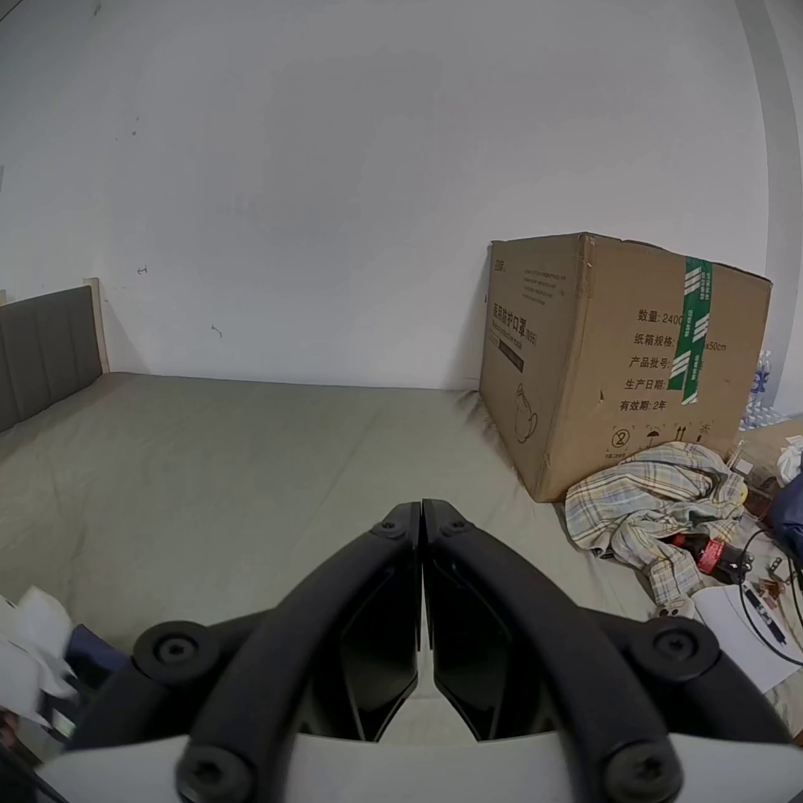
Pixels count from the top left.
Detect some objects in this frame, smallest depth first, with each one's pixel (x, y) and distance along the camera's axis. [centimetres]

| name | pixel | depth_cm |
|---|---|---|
| plaid shirt | [625, 510] | 49.6 |
| large cardboard box | [599, 351] | 53.9 |

